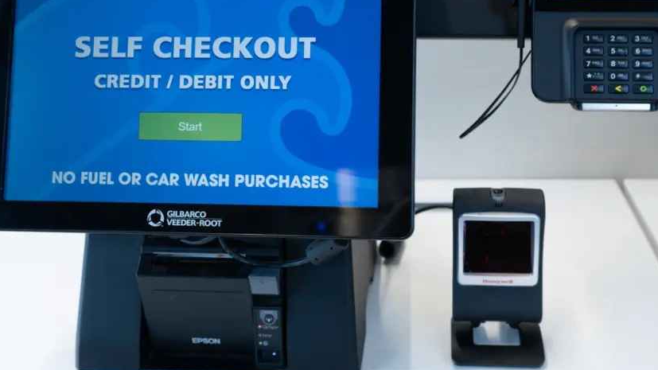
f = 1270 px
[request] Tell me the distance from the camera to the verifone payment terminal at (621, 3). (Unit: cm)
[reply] 107.5 cm
